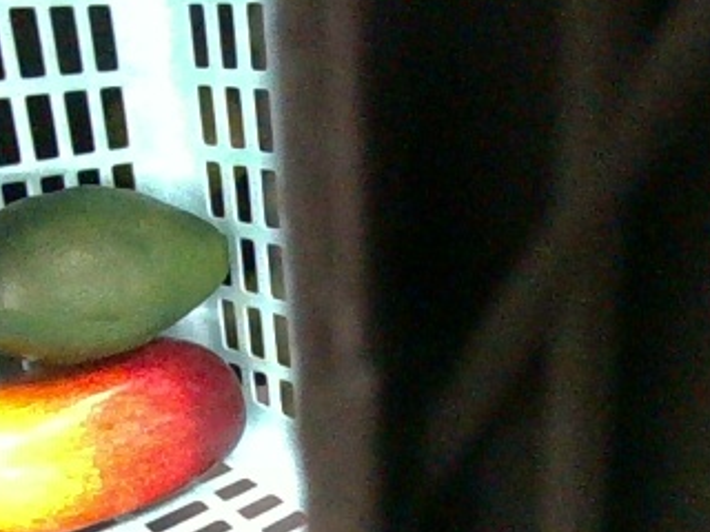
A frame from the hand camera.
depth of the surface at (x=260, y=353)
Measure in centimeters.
33.1 cm

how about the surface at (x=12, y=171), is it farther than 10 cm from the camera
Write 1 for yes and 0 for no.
1

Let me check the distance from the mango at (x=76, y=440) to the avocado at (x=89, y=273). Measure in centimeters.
5.4 cm

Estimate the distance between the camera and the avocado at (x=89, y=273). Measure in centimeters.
28.5 cm

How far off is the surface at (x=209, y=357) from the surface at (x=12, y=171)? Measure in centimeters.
9.3 cm

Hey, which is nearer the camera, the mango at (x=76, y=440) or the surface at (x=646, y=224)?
the surface at (x=646, y=224)

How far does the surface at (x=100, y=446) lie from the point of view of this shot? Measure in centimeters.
28.9 cm

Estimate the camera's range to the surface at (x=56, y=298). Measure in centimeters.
28.1 cm

